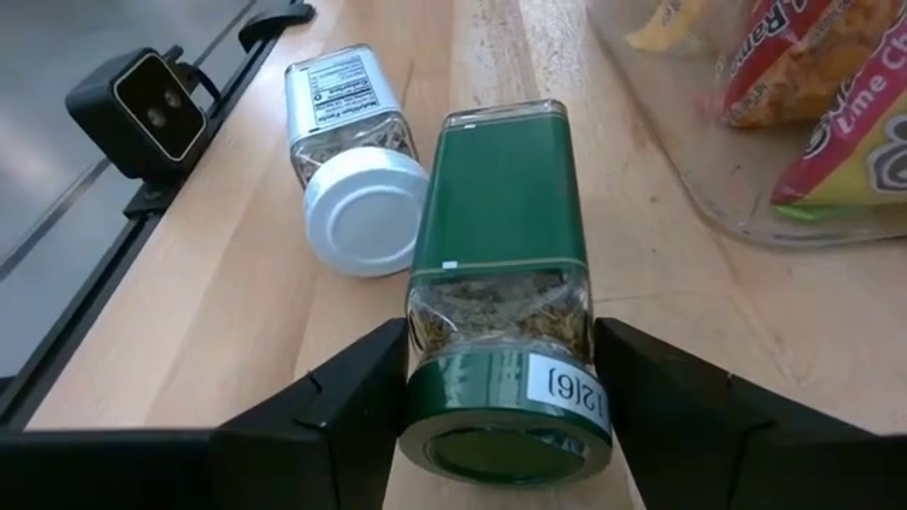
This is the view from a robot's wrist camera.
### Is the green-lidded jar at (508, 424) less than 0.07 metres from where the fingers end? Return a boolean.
True

